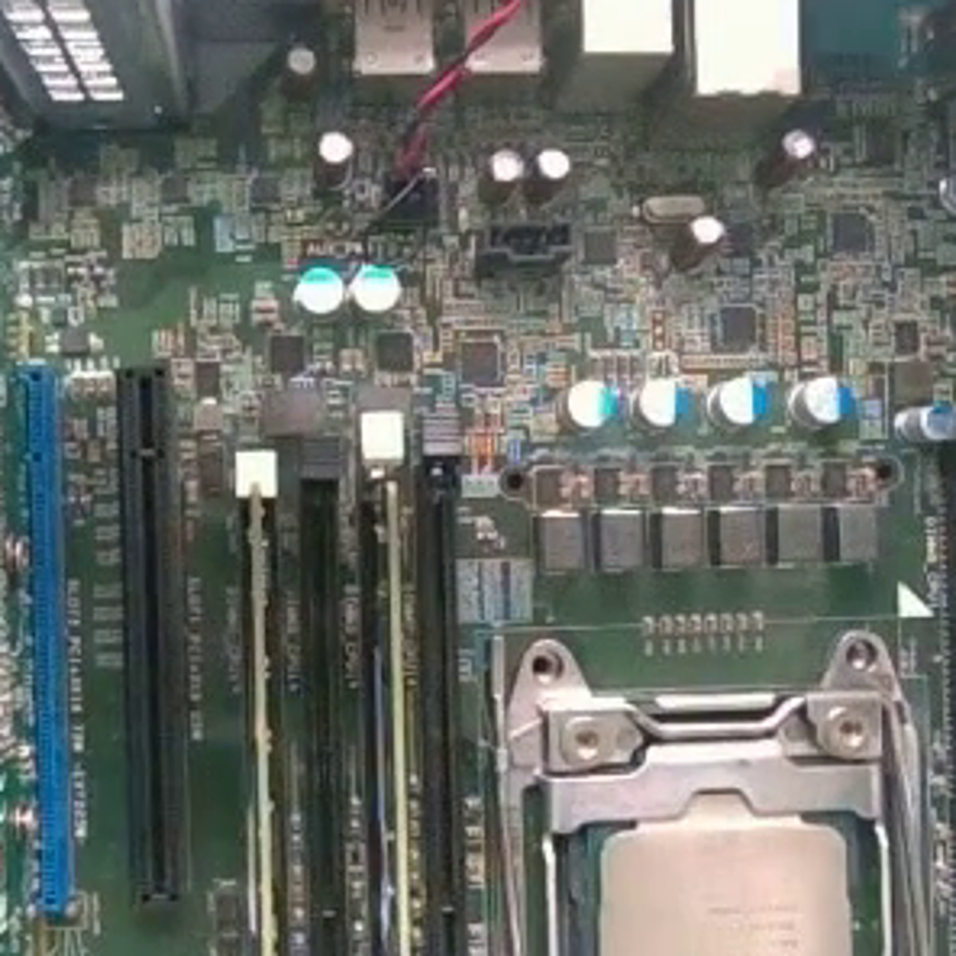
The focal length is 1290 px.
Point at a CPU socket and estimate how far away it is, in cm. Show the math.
Location: (718, 873)
Opposite edges: (511, 901), (927, 888)
Apparent size = sqrt((927 - 511)**2 + (901 - 888)**2) = 416 px
Actual size ~ 7.3 cm
Distance from the camera = focal length * actual size / apparent size = 1290 * 7.3 / 416 = 22.6 cm
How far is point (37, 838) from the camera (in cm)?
20.7
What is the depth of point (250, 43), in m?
0.221
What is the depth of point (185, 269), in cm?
22.2
